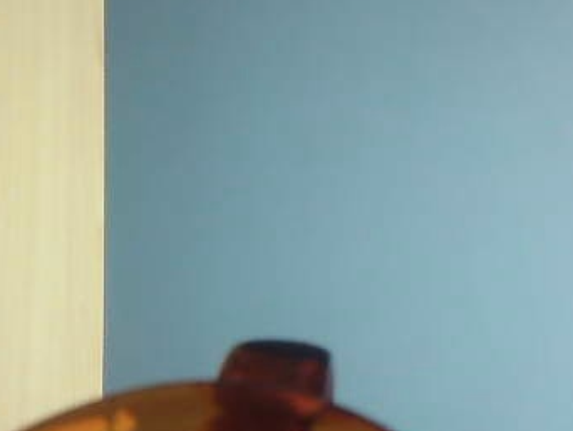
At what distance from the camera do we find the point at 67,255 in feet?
1.82

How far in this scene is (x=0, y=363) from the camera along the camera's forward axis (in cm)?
46.8

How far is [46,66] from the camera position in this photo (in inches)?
22.24

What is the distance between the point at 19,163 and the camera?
51.7 cm

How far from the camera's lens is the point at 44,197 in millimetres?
538
